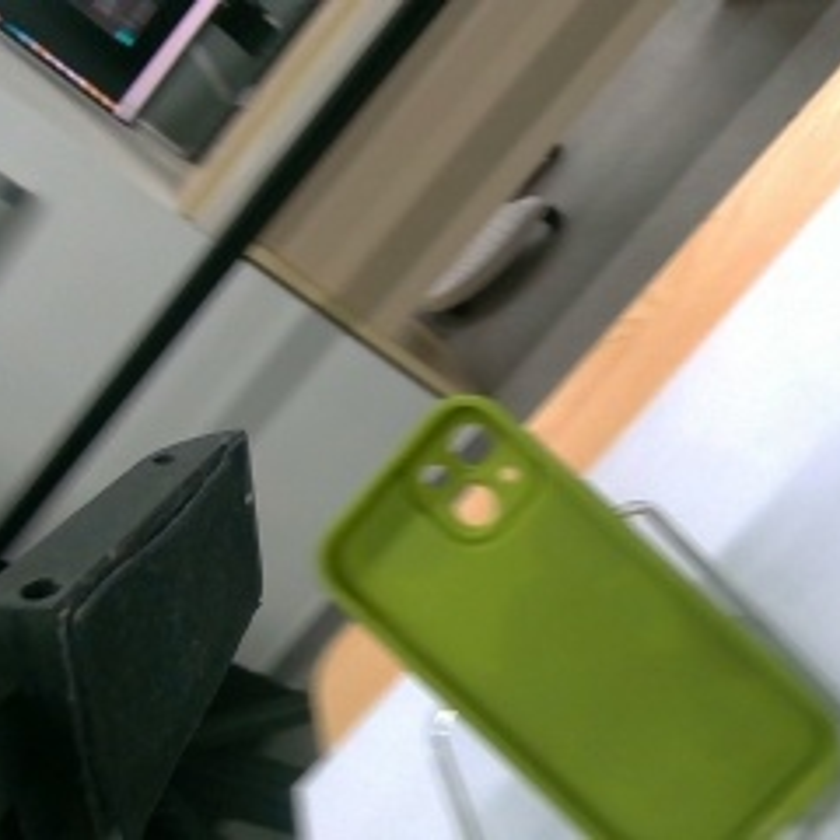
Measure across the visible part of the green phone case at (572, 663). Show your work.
Actual size: about 7.3 cm
Endpoints: (498, 746), (663, 565)
Size in the image = sqrt((663 - 498)^2 + (746 - 565)^2) = 245 px
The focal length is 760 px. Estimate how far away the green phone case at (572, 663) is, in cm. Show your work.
Depth = focal length * actual size / size in the image = 760 * 7.3 / 245 = 22.6 cm
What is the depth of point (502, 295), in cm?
193.0
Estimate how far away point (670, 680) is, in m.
0.221
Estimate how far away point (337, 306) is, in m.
1.370
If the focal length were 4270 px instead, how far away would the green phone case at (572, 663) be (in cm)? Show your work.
Depth = focal length * actual size / size in the image = 4270 * 7.3 / 245 = 127.2 cm
